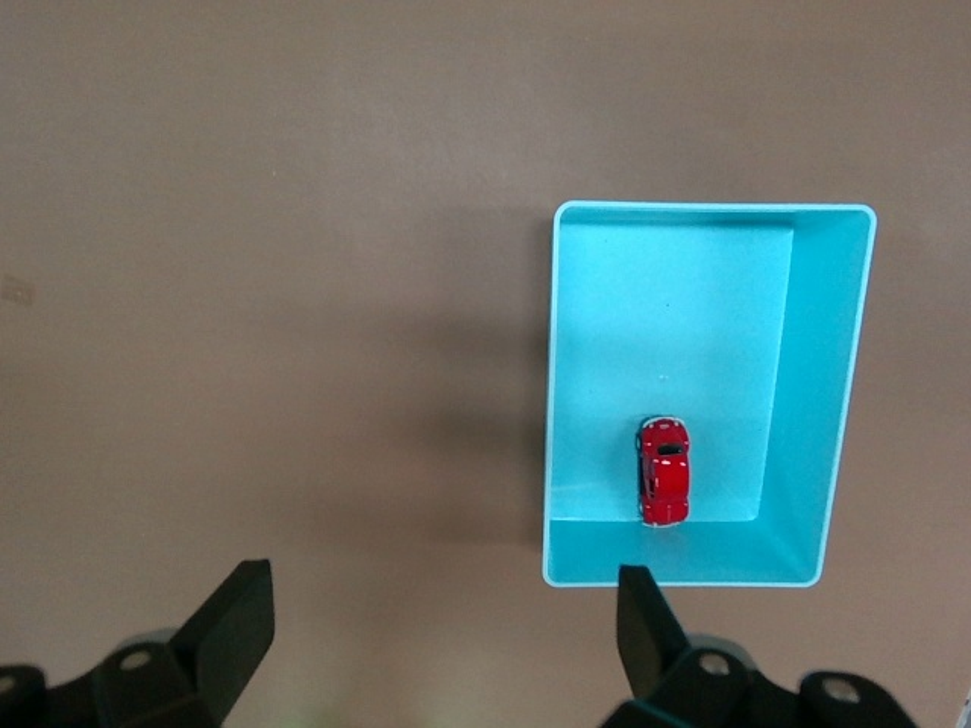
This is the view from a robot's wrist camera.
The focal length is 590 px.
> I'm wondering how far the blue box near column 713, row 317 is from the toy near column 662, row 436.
121 millimetres
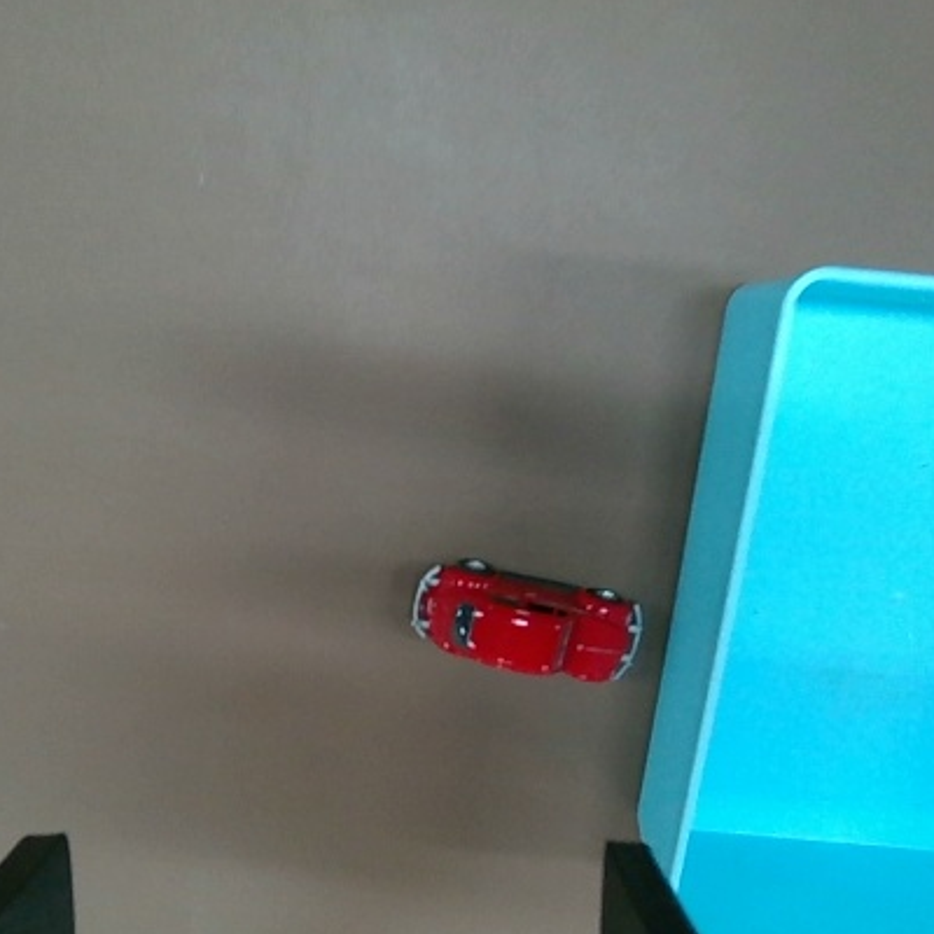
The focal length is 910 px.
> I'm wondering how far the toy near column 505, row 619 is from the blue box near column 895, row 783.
248 millimetres
